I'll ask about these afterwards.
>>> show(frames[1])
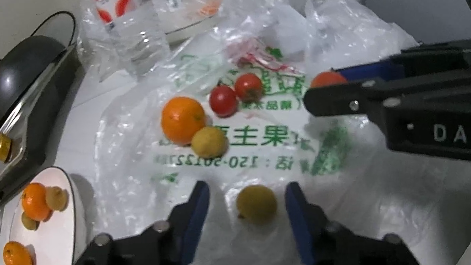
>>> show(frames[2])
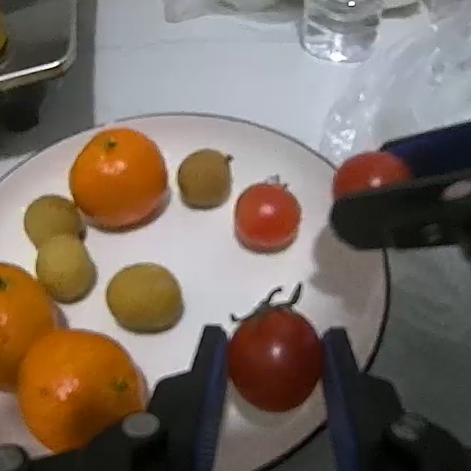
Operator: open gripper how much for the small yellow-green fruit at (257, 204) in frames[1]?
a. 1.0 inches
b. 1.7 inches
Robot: a
